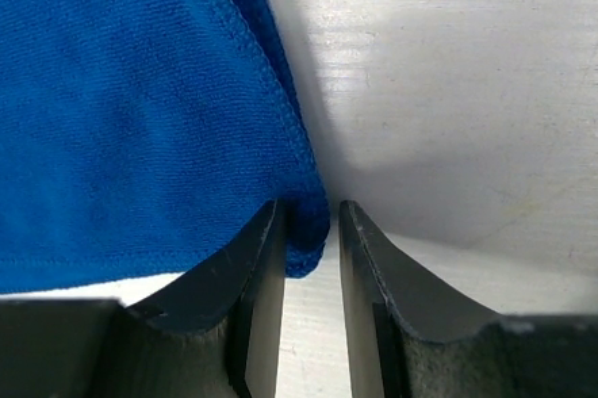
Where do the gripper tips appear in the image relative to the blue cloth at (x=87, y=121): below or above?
Below.

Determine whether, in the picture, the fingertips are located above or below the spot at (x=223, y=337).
Above.

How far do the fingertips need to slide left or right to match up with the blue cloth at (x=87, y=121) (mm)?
69 mm left.

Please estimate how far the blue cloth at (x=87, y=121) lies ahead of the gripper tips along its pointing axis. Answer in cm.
Roughly 2.9 cm.

